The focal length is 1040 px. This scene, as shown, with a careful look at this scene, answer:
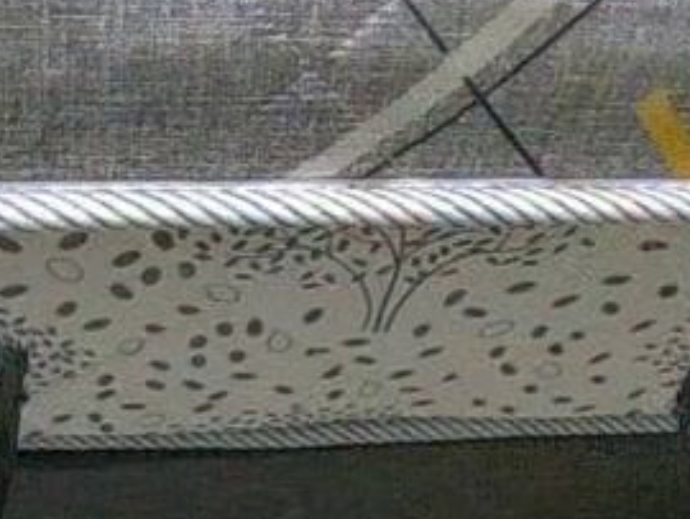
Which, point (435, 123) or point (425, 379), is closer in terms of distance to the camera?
point (435, 123)

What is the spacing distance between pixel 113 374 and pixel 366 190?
107 mm

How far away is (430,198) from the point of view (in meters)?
0.249

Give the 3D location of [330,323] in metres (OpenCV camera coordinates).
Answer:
(-0.004, 0.018, 0.295)

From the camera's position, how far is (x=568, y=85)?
0.244m

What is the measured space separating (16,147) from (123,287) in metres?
0.052

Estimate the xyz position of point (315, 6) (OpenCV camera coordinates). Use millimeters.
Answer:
(-7, -52, 222)

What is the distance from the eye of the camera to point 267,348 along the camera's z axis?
30.3 centimetres

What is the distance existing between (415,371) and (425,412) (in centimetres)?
3.7

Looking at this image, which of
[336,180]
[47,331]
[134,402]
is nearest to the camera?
[336,180]

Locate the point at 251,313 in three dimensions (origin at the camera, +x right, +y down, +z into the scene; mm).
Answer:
(-26, 15, 284)

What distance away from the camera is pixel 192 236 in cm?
25.3

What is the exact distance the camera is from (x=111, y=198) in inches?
9.24

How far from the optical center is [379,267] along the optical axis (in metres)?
0.274

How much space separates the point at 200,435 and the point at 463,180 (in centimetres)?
15.1

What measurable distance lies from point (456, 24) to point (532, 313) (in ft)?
0.339

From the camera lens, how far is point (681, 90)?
25.1 cm

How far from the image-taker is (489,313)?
0.985ft

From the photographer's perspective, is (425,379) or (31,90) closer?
(31,90)

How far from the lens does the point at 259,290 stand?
0.276 meters

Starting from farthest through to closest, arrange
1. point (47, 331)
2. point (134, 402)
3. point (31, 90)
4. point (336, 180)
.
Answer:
point (134, 402) → point (47, 331) → point (336, 180) → point (31, 90)

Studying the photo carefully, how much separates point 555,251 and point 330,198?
0.227 ft

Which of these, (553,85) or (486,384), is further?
(486,384)
